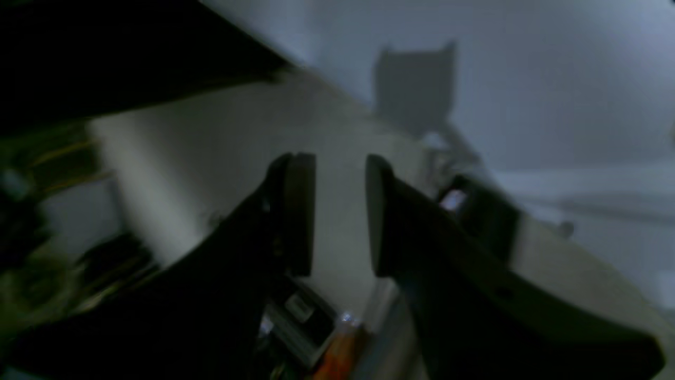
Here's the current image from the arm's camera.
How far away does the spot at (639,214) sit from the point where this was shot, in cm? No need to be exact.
I'd estimate 13cm.
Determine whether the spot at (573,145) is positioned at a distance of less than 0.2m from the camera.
yes
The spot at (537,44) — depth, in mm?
Estimated at 120mm.
